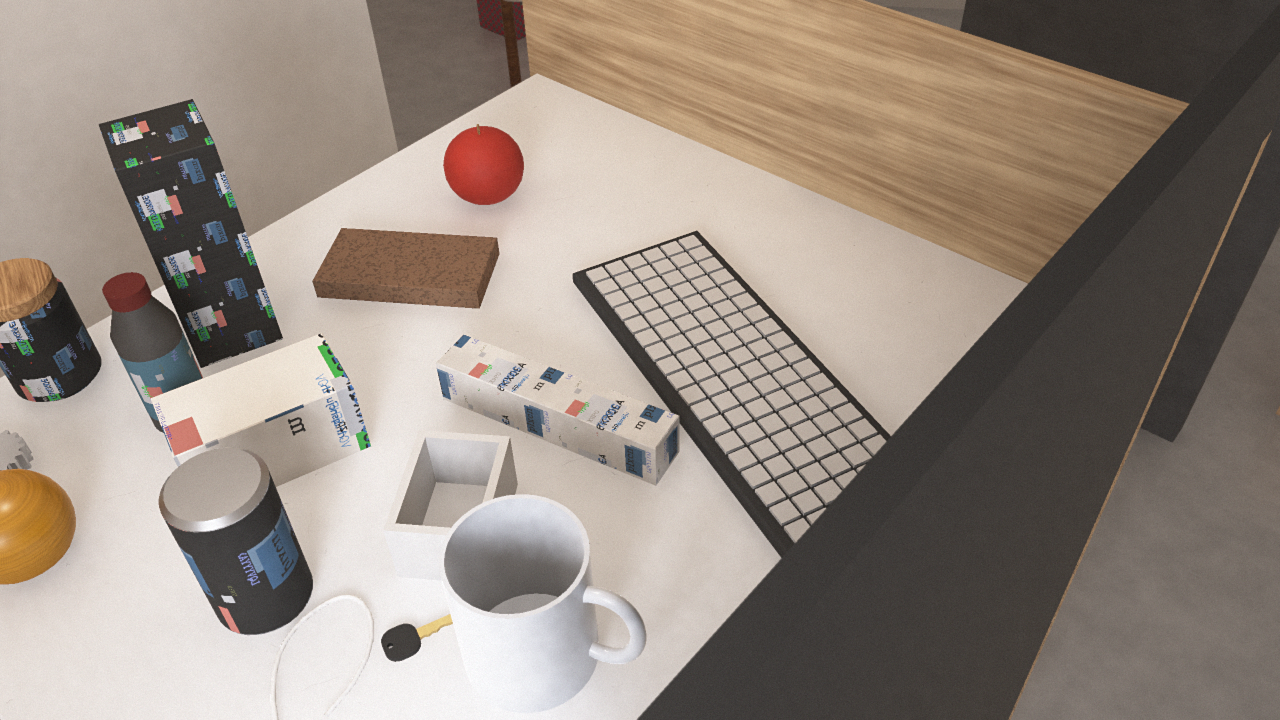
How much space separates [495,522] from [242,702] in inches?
7.91

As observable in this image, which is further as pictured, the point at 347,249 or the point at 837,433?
the point at 347,249

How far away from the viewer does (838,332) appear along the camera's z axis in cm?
91.6

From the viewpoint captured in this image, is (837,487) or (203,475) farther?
(837,487)

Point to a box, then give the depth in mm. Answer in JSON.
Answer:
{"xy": [407, 268], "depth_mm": 961}

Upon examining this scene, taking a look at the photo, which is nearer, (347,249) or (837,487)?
(837,487)

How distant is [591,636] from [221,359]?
0.443 meters

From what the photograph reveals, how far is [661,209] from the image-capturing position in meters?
1.051

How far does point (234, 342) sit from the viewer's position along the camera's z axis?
90.4 centimetres

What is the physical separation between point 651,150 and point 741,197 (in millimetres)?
125

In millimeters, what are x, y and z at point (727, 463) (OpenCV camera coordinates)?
(65, 77, 795)

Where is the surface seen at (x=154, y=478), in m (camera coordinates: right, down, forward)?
(-0.372, 0.091, 0.817)

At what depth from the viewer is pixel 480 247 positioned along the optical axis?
0.981 m

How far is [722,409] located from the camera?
2.726ft

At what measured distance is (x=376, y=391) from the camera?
0.879 metres

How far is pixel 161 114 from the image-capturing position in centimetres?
82.0

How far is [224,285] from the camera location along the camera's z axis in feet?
2.842

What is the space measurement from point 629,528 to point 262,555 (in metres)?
0.251
